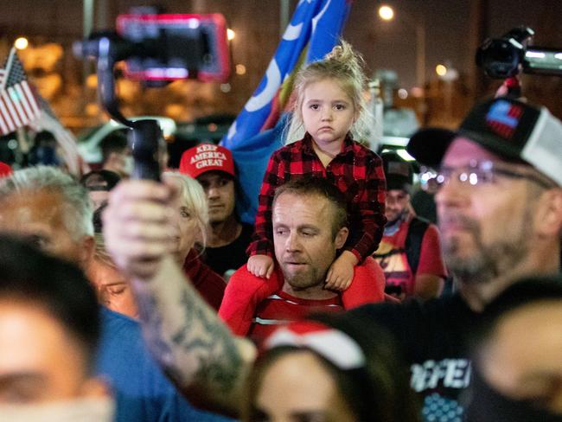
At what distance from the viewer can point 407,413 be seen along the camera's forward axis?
2.23 meters

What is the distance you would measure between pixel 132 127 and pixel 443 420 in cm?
107

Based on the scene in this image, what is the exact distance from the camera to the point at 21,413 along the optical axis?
6.33 feet

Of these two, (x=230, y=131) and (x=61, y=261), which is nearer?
(x=61, y=261)

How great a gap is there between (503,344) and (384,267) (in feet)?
16.3

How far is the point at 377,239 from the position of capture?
16.0 feet

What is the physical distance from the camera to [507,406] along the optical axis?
86.7 inches

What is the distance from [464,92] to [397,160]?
139 ft

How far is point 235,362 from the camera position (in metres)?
2.48

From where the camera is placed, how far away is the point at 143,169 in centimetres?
224

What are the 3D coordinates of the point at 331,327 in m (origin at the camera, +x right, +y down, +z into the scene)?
(0.11, 0.26, 2.36)

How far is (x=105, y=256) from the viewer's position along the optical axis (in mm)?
4332

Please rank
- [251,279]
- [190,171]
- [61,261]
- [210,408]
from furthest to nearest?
[190,171]
[251,279]
[210,408]
[61,261]

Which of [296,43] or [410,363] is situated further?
[296,43]

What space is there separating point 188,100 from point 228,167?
3724cm

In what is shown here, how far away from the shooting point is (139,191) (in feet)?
7.06

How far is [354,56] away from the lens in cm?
549

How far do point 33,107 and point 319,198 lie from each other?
4.77 m

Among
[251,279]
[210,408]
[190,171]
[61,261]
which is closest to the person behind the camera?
[61,261]

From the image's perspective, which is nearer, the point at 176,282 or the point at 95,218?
the point at 176,282

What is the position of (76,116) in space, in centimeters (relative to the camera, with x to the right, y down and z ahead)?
(-763, -353, 3888)

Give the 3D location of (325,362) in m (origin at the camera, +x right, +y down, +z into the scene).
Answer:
(0.09, 0.32, 2.21)

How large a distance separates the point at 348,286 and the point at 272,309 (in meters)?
0.34
